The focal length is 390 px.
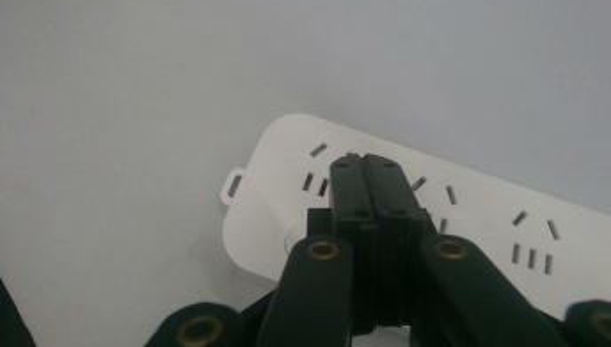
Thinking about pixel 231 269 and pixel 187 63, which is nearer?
pixel 231 269

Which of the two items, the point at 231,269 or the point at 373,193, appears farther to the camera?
the point at 231,269

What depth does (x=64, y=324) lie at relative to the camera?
0.158 m

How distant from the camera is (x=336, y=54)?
211 mm

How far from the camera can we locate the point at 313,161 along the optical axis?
0.155 metres

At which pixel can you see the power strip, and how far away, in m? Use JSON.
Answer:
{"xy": [496, 216], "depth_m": 0.149}

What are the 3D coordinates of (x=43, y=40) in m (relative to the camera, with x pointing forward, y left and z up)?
(0.204, 0.137, 0.070)

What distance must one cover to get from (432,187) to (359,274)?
0.092 m

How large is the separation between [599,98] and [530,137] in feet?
0.176

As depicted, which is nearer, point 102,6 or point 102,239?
point 102,239

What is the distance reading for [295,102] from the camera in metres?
0.199

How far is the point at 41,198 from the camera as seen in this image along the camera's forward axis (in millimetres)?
175

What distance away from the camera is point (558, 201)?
152 millimetres

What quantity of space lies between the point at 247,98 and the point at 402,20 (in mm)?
103

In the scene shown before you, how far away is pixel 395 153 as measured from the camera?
157mm

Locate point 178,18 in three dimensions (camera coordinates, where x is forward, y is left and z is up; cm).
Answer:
(21.4, 7.0, 8.6)

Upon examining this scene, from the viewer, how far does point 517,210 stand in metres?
0.150

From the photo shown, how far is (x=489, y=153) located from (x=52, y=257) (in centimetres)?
20.8
